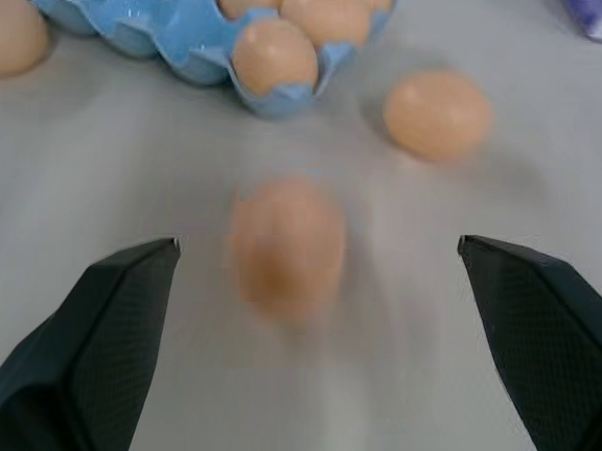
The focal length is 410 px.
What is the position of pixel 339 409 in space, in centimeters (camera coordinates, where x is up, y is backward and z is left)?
(-5.8, -13.2, -1.2)

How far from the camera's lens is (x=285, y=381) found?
135 mm

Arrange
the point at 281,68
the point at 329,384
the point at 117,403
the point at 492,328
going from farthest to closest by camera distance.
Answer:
the point at 281,68
the point at 329,384
the point at 492,328
the point at 117,403

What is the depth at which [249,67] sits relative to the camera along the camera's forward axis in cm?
19.6

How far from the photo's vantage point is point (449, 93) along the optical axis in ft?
0.638

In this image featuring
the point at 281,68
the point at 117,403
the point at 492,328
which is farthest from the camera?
the point at 281,68

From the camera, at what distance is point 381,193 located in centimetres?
19.2

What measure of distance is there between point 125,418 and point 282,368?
7.3cm

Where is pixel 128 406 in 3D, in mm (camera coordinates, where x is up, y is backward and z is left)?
(-31, -71, 29)

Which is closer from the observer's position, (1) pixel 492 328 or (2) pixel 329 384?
(1) pixel 492 328

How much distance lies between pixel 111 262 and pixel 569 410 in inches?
3.19

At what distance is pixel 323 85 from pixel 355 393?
14.4cm

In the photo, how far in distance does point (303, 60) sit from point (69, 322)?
16.8cm

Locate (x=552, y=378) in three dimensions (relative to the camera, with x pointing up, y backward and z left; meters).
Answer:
(-0.025, -0.068, -0.041)

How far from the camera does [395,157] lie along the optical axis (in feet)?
0.688

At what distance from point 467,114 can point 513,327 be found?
0.138 meters

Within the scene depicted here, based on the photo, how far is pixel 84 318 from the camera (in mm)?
63

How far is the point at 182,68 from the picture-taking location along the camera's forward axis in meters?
0.213

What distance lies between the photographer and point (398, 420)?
0.129 m

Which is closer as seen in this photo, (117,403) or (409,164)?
(117,403)

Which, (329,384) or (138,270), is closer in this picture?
(138,270)

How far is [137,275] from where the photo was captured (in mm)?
77
